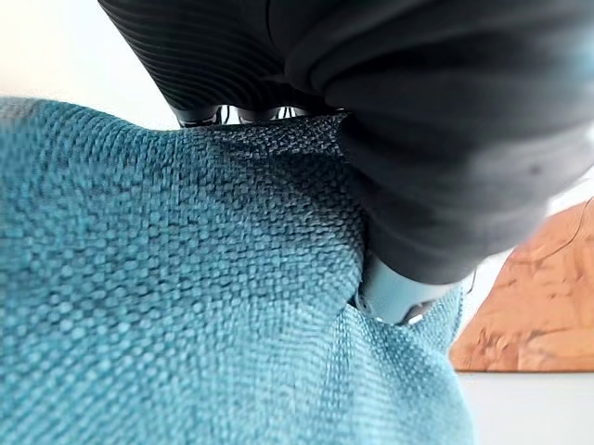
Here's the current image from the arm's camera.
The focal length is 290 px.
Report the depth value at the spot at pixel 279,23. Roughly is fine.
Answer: 5 centimetres
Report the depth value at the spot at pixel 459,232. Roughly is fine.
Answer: 6 centimetres
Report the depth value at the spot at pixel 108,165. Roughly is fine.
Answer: 6 centimetres
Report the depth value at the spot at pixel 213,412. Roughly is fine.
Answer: 6 centimetres
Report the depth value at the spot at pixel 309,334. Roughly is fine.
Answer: 7 centimetres
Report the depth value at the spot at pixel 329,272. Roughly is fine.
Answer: 7 centimetres
